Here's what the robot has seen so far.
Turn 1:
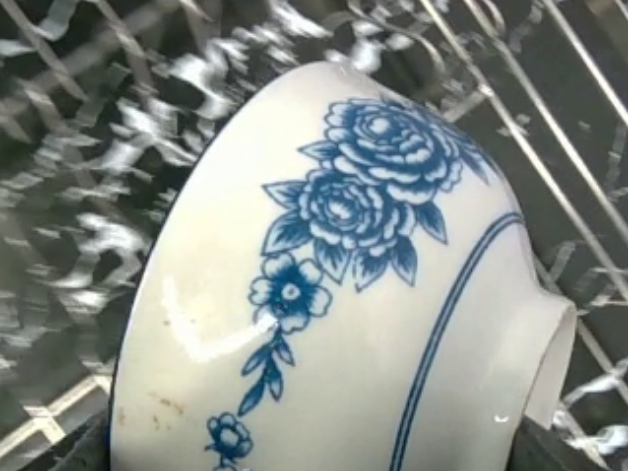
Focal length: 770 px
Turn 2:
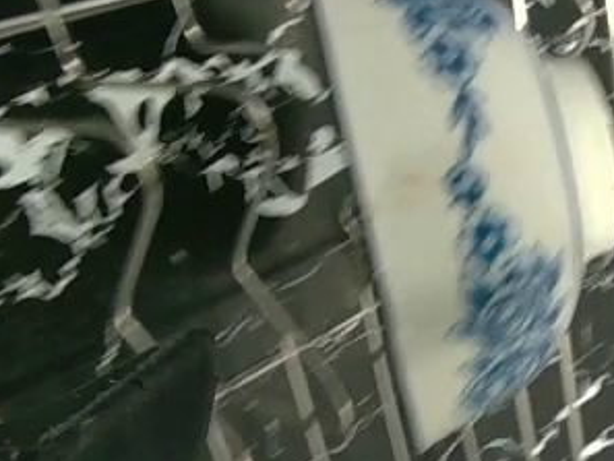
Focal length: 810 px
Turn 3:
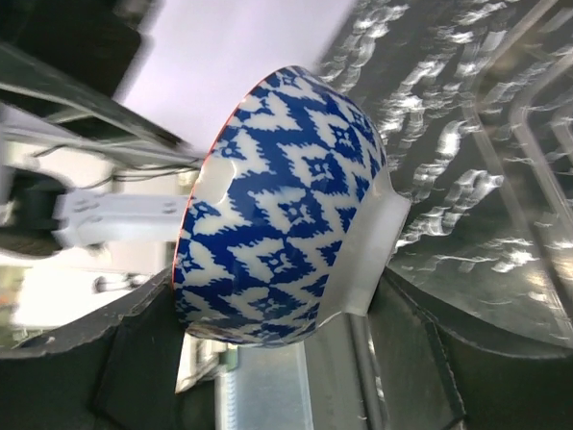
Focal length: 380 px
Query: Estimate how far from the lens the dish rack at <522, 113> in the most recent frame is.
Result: 295mm
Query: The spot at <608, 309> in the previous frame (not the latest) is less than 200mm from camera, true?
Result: No
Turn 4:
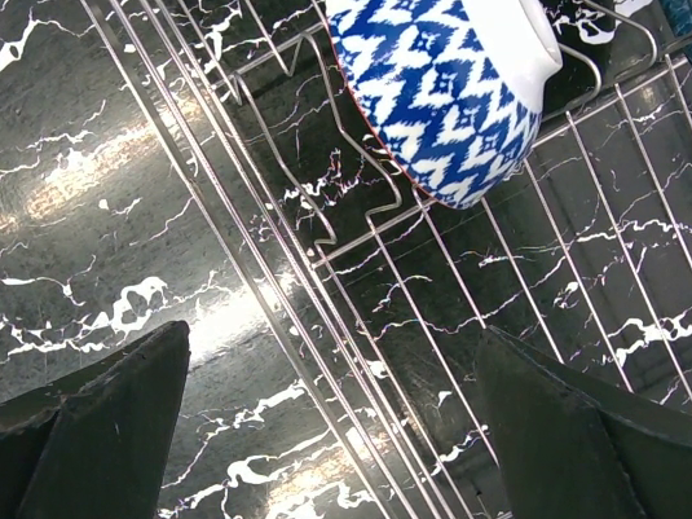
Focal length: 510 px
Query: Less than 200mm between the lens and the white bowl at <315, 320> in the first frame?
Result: Yes
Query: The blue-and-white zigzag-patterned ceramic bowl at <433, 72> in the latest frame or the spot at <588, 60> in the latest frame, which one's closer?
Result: The blue-and-white zigzag-patterned ceramic bowl at <433, 72> in the latest frame
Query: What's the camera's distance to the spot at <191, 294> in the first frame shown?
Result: 118mm
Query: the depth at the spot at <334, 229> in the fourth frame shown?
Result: 304mm
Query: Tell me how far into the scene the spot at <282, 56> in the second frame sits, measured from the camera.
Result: 257mm
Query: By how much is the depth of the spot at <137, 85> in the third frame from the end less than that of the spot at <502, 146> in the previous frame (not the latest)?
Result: 70mm
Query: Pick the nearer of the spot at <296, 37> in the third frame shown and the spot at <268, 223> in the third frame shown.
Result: The spot at <268, 223> in the third frame shown
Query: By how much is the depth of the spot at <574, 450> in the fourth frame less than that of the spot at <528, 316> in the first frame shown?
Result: 48mm
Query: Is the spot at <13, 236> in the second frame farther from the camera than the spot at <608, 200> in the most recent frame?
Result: No
